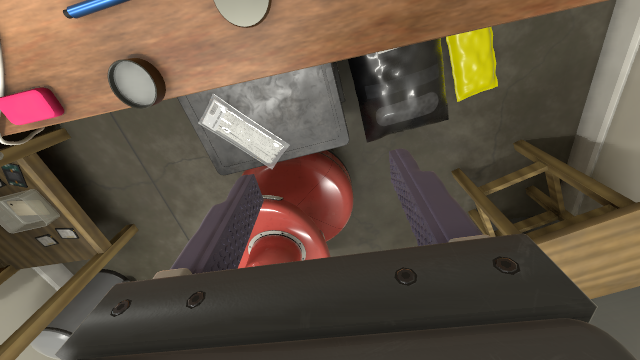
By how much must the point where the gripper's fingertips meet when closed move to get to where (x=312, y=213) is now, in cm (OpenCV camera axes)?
(-3.2, 13.6, 87.1)

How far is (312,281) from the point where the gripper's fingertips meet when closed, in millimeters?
96

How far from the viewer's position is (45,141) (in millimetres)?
976

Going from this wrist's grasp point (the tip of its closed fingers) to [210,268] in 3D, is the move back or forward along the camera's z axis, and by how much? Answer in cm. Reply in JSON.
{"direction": "back", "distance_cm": 5.8}

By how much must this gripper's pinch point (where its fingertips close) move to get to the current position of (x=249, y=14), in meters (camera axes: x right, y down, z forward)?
(-0.055, -0.124, 0.042)

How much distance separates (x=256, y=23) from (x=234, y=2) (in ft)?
0.07

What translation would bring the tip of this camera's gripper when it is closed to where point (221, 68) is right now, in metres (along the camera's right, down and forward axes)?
(-0.087, -0.094, 0.068)

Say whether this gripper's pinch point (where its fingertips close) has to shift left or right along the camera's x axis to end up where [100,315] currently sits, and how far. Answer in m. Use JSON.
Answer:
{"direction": "left", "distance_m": 0.057}

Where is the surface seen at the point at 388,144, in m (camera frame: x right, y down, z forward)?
(0.281, -0.146, 1.047)

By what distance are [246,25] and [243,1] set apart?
15mm

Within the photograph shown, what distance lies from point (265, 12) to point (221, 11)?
0.03 m

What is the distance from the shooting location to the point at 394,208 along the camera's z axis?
3.962ft

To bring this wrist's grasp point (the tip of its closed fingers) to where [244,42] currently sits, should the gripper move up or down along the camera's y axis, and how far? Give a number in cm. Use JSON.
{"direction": "up", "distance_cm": 11.1}

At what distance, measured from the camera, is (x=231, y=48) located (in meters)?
0.21

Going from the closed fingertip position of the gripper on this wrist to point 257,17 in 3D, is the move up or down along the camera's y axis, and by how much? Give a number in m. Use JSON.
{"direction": "up", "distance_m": 0.122}

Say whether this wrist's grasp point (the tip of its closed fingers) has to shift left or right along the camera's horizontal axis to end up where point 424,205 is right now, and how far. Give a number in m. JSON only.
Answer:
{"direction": "right", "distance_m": 0.038}

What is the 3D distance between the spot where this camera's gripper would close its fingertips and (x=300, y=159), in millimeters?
770

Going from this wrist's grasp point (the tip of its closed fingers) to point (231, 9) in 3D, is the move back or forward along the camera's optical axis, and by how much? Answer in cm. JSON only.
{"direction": "forward", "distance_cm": 4.0}

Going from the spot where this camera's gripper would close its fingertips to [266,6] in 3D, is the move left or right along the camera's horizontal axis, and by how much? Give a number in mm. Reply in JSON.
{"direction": "left", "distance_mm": 42}

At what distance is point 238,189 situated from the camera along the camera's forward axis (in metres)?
0.14
